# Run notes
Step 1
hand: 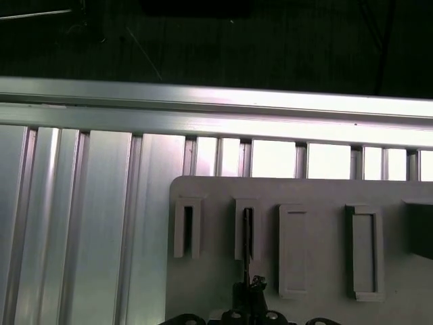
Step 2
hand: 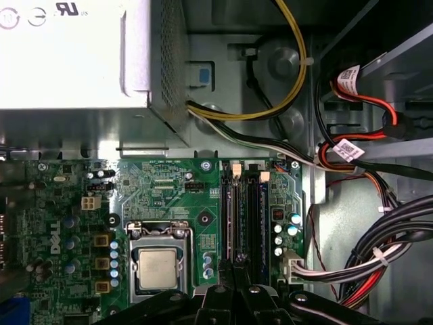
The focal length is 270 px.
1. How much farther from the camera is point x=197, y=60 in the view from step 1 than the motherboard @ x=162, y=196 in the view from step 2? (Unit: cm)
80.8 cm.
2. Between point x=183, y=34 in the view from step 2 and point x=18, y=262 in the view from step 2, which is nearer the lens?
Point x=183, y=34 in the view from step 2.
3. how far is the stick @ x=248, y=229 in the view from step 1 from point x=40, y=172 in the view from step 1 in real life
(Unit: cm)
15.2 cm.
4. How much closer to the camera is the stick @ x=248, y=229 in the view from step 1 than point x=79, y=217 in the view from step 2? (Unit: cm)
5.3 cm.
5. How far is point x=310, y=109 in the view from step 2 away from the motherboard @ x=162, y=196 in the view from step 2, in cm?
14.5 cm.
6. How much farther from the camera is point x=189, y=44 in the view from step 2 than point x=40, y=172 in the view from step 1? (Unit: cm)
3.9 cm.
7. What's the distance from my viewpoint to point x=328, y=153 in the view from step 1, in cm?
19.0 cm.
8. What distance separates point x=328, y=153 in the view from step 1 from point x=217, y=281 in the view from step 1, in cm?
11.7 cm.
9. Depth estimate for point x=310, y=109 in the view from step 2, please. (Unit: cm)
22.9 cm.
